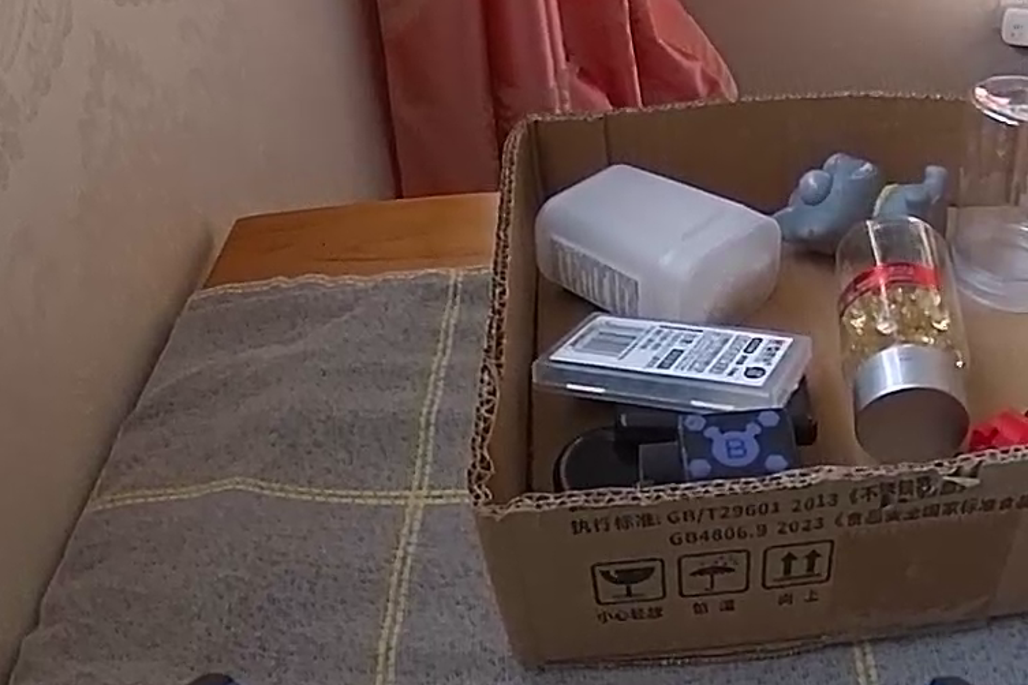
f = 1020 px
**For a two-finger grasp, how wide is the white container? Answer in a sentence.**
The span of the white container from edge to edge is 0.098m.

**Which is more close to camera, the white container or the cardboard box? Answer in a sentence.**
In this photo, of the white container and the cardboard box, the one closer to the camera is the cardboard box.

